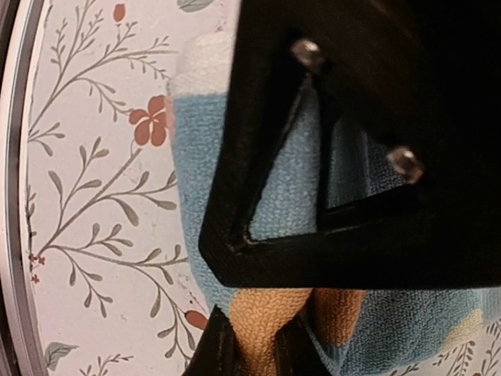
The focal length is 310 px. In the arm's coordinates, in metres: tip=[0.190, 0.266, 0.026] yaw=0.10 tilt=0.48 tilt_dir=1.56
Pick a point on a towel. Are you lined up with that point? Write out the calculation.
Towel: pixel (377, 332)
Spot straight below the gripper: (255, 313)
Error right in the image ≈ 0.047 m
Error up in the image ≈ -0.018 m
Image right, in the arm's axes = (cos(yaw), sin(yaw)) = (cos(0.10), sin(0.10)) = (0.995, 0.100)
Image up, in the arm's axes = (-sin(yaw), cos(yaw)) = (-0.100, 0.995)
Move = error right × image right + error up × image up = 0.047 × (0.995, 0.100) + (-0.018) × (-0.100, 0.995) = (0.049, -0.013) m
Target = tip + move = (0.190, 0.266) + (0.049, -0.013) = (0.239, 0.253) m
Length of the move = √(0.049² + (-0.013)²) = 0.051 m
Lined up (within 0.02 m)? 0.051 ≥ 0.02, so no
